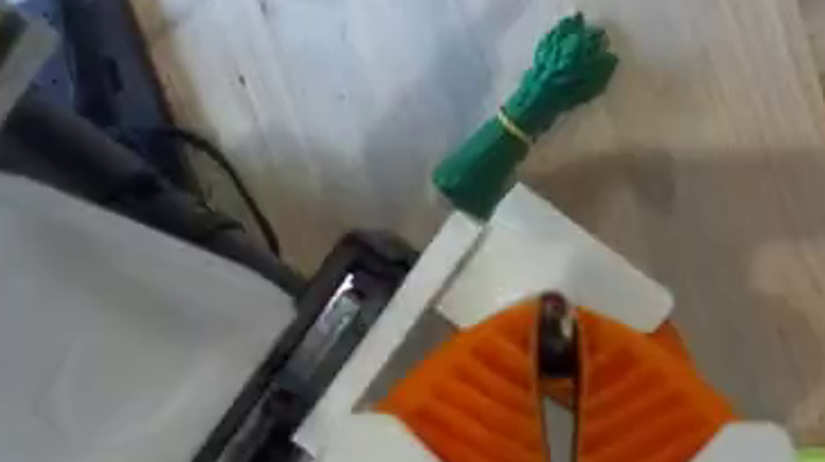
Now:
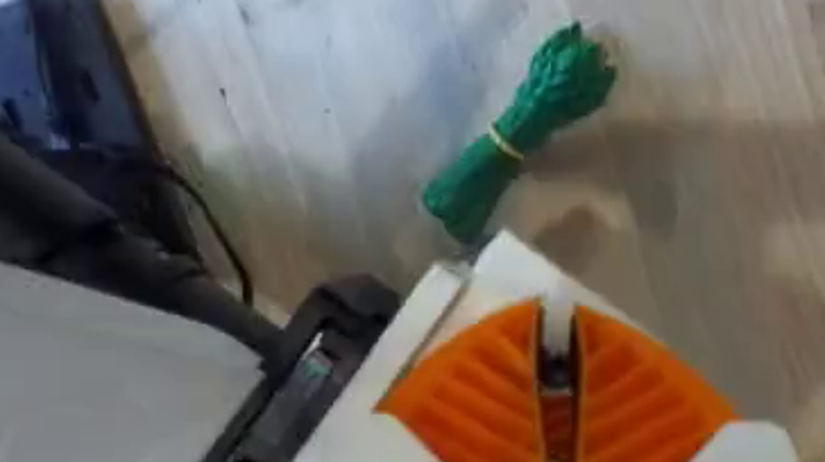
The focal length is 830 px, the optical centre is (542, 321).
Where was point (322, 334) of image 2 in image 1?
[352, 275]
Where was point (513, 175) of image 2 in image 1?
[520, 157]
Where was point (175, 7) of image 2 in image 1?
[197, 0]
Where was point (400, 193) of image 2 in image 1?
[410, 174]
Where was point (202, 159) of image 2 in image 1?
[222, 143]
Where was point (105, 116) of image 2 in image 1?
[129, 102]
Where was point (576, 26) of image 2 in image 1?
[579, 15]
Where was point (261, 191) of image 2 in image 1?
[278, 174]
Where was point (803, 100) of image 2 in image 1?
[793, 87]
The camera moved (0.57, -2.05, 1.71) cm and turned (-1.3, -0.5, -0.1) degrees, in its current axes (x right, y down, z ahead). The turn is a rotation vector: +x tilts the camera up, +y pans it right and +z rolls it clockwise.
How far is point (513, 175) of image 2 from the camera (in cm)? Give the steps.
In image 1: (520, 157)
Lens distortion: small
Corrected for the turn = (520, 157) rotated by (1.3, 0.5, 0.1) degrees = (527, 137)
Parallax in y = 137 - 175 = -38 px
Pixels from centre = 137 - 321 = -184 px
Depth = (focal length × move down - pixels from centre × move ahead) / parallax = (830 × (-2.05) - (-184) × 1.71) / (-38) = (-1701.5 - (-314.64)) / (-38) = -1386.86 / (-38) = 36.5 cm
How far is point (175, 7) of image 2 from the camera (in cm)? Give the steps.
In image 1: (197, 0)
Lens distortion: small
Corrected for the turn = (197, 0) rotated by (1.3, 0.5, 0.1) degrees = (203, -21)
Parallax in x = 203 - 175 = 28 px
Pixels from centre = 203 - 542 = -339 px
Depth = (focal length × move right - pixels from centre × move ahead) / parallax = (830 × 0.57 - (-339) × 1.71) / 28 = (473.1 - (-579.69)) / 28 = 1052.79 / 28 = 37.6 cm
